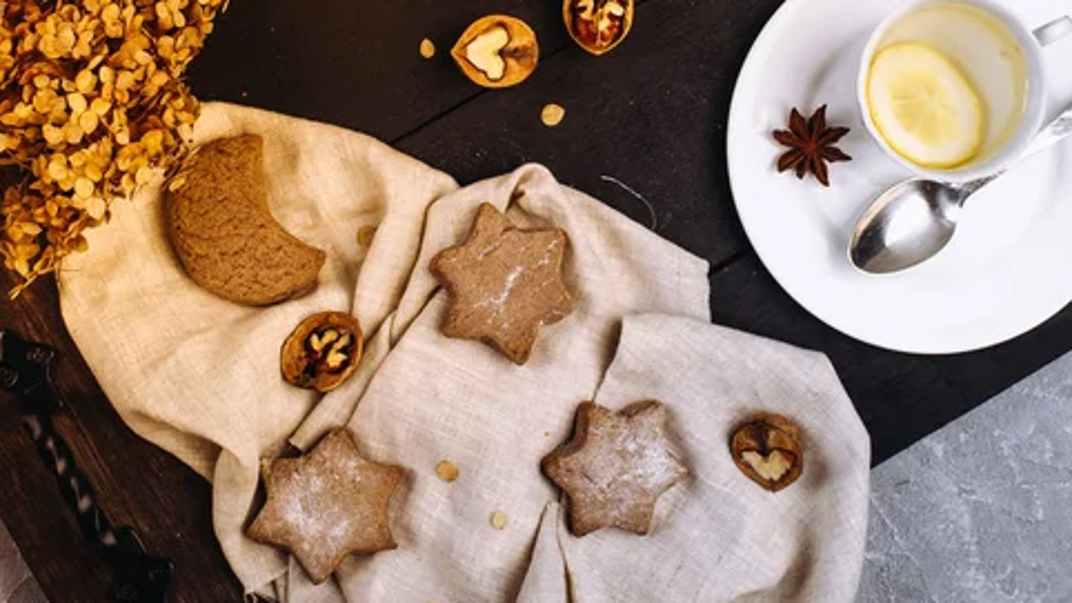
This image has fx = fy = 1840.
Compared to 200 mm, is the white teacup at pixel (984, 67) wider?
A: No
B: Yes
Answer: A
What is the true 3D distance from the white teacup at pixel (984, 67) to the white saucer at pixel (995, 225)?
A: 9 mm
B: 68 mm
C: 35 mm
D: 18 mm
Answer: B
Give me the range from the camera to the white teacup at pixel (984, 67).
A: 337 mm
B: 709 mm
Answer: B
